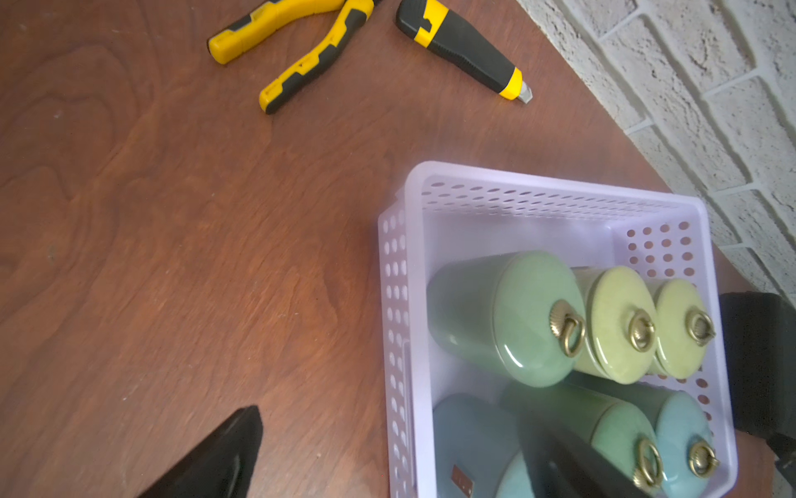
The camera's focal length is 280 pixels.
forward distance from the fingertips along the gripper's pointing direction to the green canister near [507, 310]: 0.073 m
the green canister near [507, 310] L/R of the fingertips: Right
